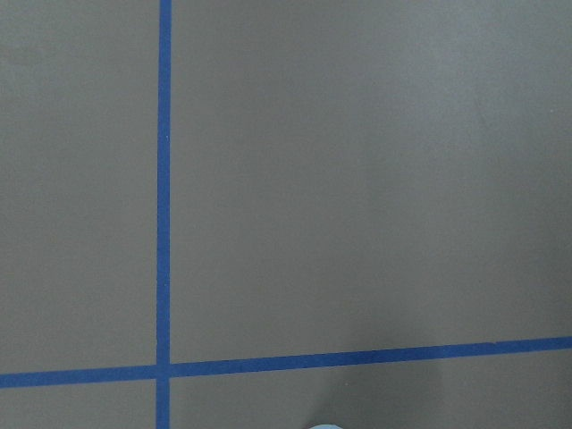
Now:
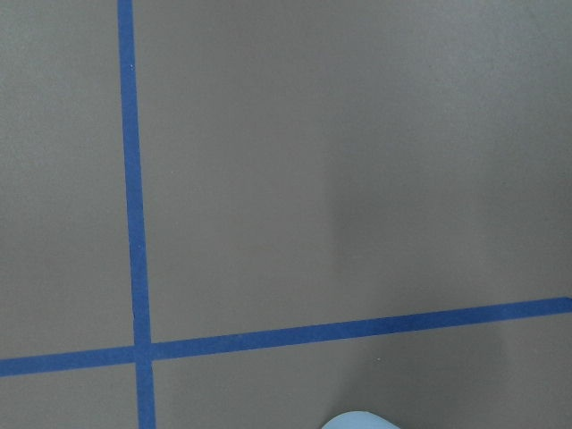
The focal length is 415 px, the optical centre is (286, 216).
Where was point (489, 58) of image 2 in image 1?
[446, 152]
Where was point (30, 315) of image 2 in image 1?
[73, 337]
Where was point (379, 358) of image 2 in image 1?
[347, 383]
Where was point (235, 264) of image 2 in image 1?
[239, 304]
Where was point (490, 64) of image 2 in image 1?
[446, 157]
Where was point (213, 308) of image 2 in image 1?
[220, 338]
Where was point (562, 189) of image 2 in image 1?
[494, 258]
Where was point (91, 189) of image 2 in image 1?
[128, 236]
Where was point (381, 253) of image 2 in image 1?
[353, 301]
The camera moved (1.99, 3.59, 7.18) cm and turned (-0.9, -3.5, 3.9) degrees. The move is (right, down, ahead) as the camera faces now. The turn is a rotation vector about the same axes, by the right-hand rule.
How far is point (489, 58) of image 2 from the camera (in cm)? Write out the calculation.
In image 1: (446, 152)
Lens distortion: small
Without the rotation = (446, 152) rotated by (0.9, 3.5, -3.9) degrees = (471, 132)
Shift in y = 132 - 58 = 74 px
Pixels from centre = 132 - 216 = -84 px
Depth = (focal length × move down - pixels from centre × move ahead) / shift = (415 × 3.59 - (-84) × 7.18) / 74 = (1489.85 - (-603.12)) / 74 = 2092.97 / 74 = 28.3 cm
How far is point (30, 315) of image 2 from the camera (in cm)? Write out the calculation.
In image 1: (73, 337)
Lens distortion: small
Without the rotation = (73, 337) rotated by (0.9, 3.5, -3.9) degrees = (113, 340)
Shift in x = 113 - 30 = 83 px
Pixels from centre = 113 - 286 = -173 px
Depth = (focal length × move right - pixels from centre × move ahead) / shift = (415 × 1.99 - (-173) × 7.18) / 83 = (825.85 - (-1242.14)) / 83 = 2067.99 / 83 = 24.9 cm
